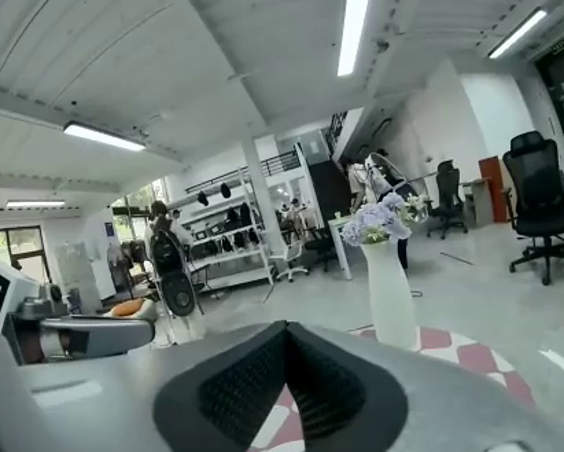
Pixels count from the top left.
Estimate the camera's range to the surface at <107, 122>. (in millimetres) Around 2130 millimetres.
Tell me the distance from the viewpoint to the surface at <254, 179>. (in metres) Around 3.631 metres.
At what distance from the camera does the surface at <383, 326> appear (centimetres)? Around 37.8 centimetres.
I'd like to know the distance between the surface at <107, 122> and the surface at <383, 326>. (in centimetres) Around 345.3 centimetres.
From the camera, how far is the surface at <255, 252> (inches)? Around 128.3 inches.
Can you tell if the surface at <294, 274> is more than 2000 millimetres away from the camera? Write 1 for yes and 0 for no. 1
